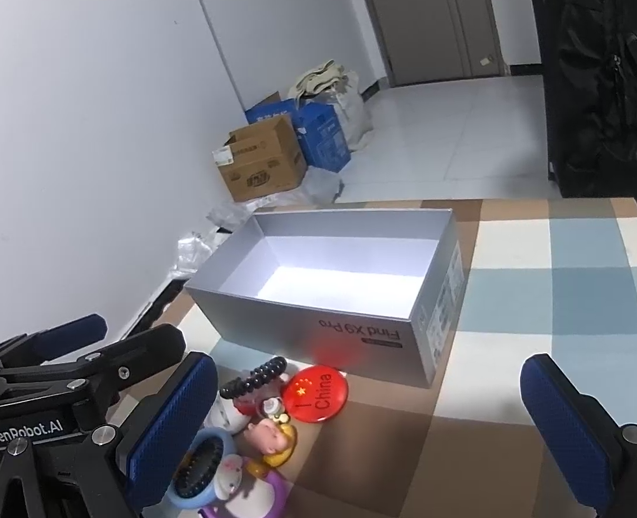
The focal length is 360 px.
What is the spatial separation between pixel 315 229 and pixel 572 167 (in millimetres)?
377

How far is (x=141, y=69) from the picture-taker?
97.6 cm

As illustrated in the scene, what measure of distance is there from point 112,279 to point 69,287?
150mm

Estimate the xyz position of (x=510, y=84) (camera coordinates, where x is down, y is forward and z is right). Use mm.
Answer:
(-1080, 1809, 1146)

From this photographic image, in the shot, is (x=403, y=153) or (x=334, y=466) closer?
(x=334, y=466)

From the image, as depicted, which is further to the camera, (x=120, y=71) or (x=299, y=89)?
(x=299, y=89)

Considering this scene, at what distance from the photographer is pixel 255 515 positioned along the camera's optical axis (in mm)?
168

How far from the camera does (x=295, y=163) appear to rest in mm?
1221

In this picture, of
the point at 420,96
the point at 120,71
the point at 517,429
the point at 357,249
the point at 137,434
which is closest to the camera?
the point at 137,434

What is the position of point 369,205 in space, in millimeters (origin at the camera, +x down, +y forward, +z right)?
(-58, 388, 54)

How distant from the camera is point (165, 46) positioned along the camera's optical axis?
3.381 ft

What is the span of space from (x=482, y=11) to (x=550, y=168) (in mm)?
1582

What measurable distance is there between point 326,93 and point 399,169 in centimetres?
46.1

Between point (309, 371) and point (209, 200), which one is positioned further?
point (209, 200)

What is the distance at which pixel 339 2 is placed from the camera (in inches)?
75.54

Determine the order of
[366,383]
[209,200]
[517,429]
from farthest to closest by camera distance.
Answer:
[209,200] > [366,383] > [517,429]

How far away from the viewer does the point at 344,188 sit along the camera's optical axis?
138.3cm

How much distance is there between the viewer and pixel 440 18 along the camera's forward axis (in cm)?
191.2

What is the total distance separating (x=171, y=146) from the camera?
3.705 feet

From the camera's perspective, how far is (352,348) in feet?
0.67

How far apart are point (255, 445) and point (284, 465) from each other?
0.068 feet

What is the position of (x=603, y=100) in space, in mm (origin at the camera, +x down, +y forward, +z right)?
(-187, 296, 326)

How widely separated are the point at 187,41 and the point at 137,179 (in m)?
0.55
